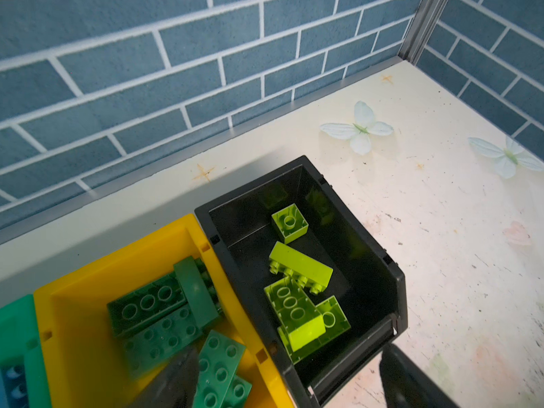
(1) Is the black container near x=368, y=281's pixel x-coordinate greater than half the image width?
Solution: yes
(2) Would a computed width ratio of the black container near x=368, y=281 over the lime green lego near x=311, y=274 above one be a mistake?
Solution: no
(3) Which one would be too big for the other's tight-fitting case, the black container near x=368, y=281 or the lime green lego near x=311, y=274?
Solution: the black container
